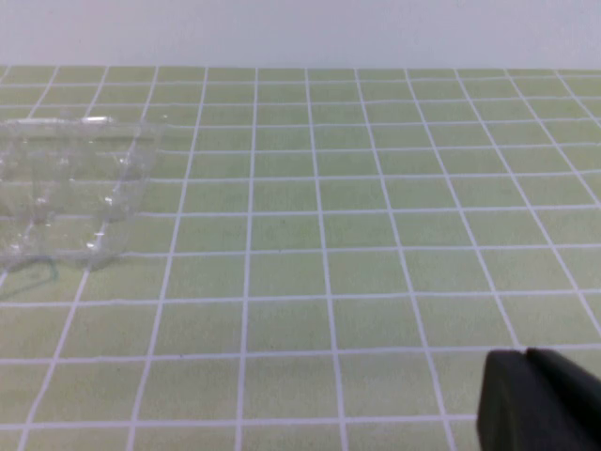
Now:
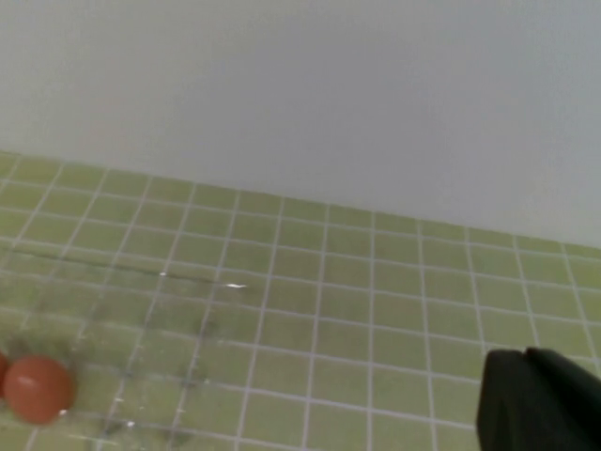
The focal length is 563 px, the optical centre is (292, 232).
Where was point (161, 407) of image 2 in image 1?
[78, 240]
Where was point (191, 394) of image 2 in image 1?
[112, 225]
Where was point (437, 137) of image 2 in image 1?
out of view
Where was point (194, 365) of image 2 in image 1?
[115, 203]
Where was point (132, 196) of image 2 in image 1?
[36, 83]
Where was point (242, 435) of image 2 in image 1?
[175, 251]
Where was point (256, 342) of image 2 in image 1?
[186, 177]
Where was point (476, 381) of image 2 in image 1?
[435, 179]
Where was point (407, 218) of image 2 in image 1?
[341, 70]
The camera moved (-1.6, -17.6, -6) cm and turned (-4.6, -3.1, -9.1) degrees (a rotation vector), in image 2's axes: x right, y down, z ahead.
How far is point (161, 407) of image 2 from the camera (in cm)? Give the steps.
In image 1: (78, 240)
Lens distortion: small
Without the rotation = (78, 240) rotated by (4.6, 3.1, 9.1) degrees = (116, 164)
Shift in y = 164 − 407 = -243 px
Pixels from centre = 164 − 232 = -68 px
Depth = (focal length × move down − pixels from centre × move ahead) / shift = (563 × (-17.6) − (-68) × (-6)) / (-243) = (-9908.8 − 408) / (-243) = -10316.8 / (-243) = 42.5 cm
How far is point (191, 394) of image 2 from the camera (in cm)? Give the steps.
In image 1: (112, 225)
Lens distortion: small
Without the rotation = (112, 225) rotated by (4.6, 3.1, 9.1) degrees = (151, 155)
Shift in y = 155 − 394 = -239 px
Pixels from centre = 155 − 232 = -77 px
Depth = (focal length × move down − pixels from centre × move ahead) / shift = (563 × (-17.6) − (-77) × (-6)) / (-239) = (-9908.8 − 462) / (-239) = -10370.8 / (-239) = 43.4 cm
